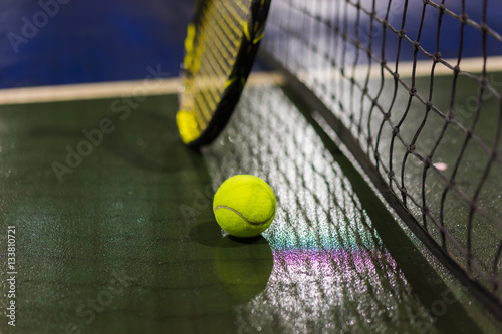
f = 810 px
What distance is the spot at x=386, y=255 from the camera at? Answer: The spot at x=386, y=255 sits about 34.1 inches away.
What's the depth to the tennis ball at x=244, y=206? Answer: Close to 33.6 inches.
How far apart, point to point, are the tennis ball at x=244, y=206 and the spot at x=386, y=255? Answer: Roughly 6.3 inches.
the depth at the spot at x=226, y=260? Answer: I'd say 33.8 inches.
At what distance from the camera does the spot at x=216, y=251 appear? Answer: That's 34.4 inches.
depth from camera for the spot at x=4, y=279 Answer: 32.7 inches.
